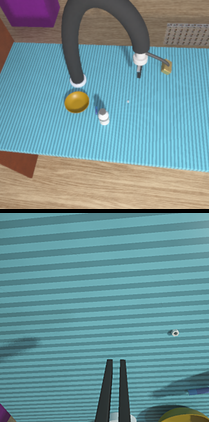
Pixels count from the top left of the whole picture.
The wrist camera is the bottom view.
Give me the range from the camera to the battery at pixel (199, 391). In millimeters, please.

291 mm

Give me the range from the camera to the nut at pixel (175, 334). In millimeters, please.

231 mm

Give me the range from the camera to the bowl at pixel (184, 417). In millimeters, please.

355 mm

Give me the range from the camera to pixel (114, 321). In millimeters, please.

232 mm

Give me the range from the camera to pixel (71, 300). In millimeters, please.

221 mm

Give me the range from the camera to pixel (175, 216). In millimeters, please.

154 mm

